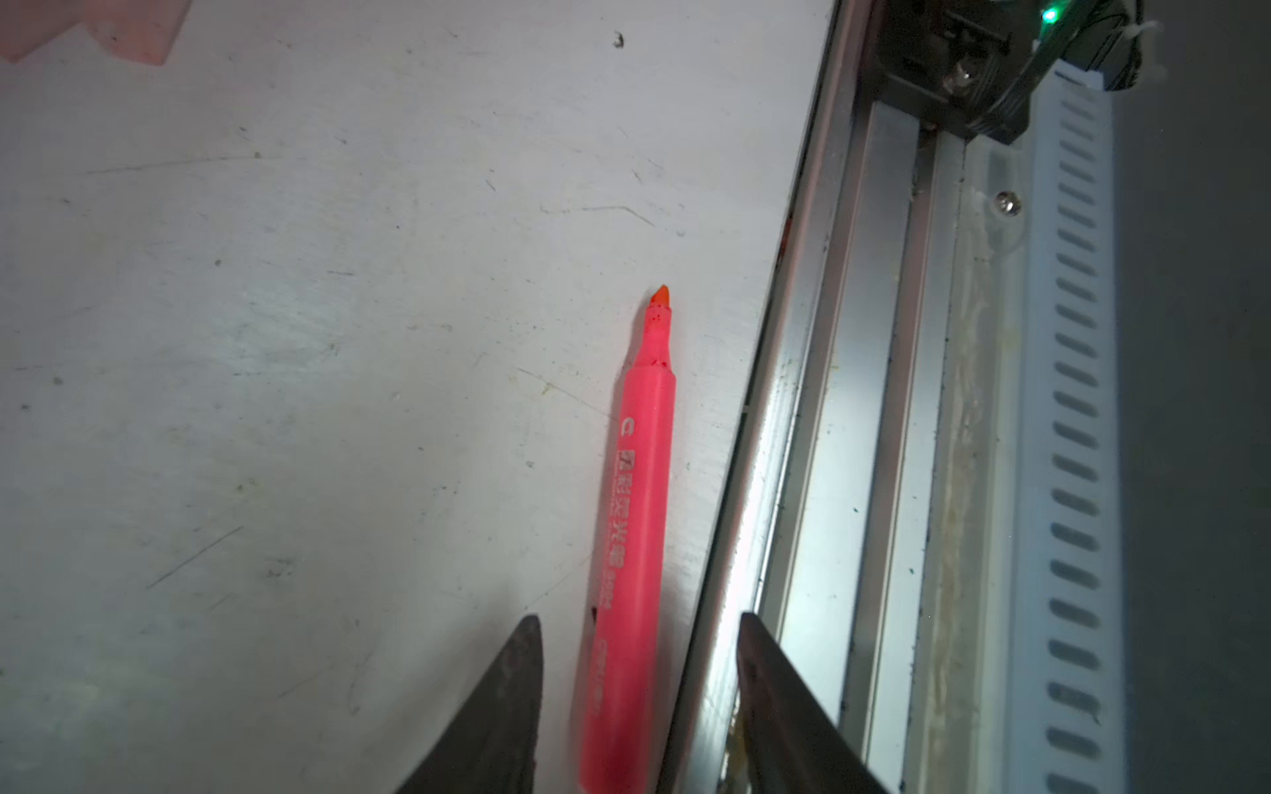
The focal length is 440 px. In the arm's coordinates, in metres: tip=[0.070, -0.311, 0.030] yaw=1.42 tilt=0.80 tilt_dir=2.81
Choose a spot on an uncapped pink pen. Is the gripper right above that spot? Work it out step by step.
Uncapped pink pen: at (636, 494)
Going straight down, the gripper lands at: (636, 638)
Gap right in the picture ≈ 0.001 m
Gap up in the picture ≈ 0.029 m
Picture right, in the arm's axes = (cos(yaw), sin(yaw)) = (cos(1.42), sin(1.42)) = (0.150, 0.989)
Picture up, in the arm's axes = (-sin(yaw), cos(yaw)) = (-0.989, 0.150)
Move = gap right * picture right + gap up * picture up = 0.001 * (0.150, 0.989) + 0.029 * (-0.989, 0.150) = (-0.029, 0.005) m
Target = tip + move = (0.070, -0.311) + (-0.029, 0.005) = (0.041, -0.306) m
Distance to move = sqrt((-0.029)^2 + 0.005^2) = 0.029 m
Lined up (within 0.02 m)? 0.029 >= 0.02, so no
